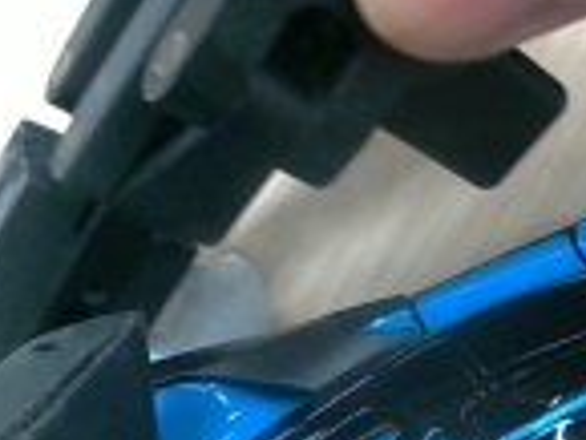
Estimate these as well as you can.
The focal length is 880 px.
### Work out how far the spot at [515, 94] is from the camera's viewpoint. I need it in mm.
106 millimeters

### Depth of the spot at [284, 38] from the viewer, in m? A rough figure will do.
0.09 meters

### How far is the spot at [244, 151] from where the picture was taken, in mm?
93 millimeters

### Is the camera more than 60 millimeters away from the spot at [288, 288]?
yes

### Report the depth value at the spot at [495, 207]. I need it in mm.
155 millimeters

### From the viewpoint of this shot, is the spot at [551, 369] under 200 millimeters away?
yes

